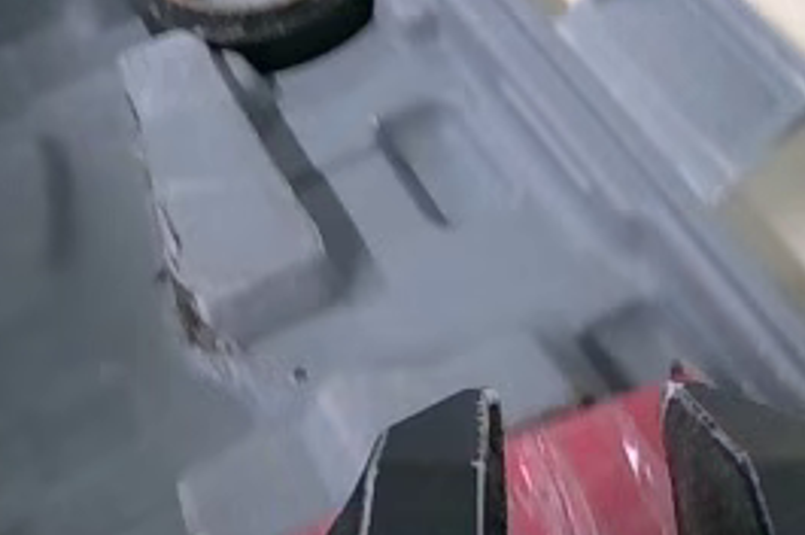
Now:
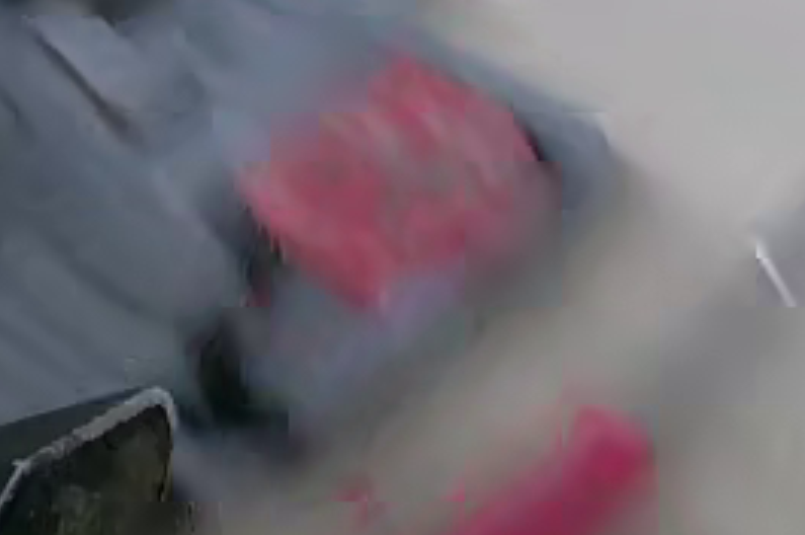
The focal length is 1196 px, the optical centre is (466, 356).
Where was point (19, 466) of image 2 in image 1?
on the gripper
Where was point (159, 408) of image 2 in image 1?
on the gripper
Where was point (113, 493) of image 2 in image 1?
on the gripper
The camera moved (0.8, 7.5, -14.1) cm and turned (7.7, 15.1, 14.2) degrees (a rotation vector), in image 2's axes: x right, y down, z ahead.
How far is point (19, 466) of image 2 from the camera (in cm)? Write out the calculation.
In image 1: it moves with the camera, so can't triangulate
Depth by eye ≈ 7.3 cm
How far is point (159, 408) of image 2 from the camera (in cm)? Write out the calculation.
In image 1: it moves with the camera, so can't triangulate
Depth by eye ≈ 10.3 cm
